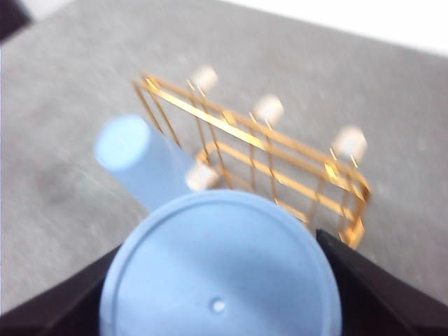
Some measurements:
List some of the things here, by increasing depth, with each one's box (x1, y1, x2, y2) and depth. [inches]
1. light blue cylinder: [94, 114, 195, 211]; 11.9 in
2. gold wire rack: [134, 74, 370, 248]; 17.6 in

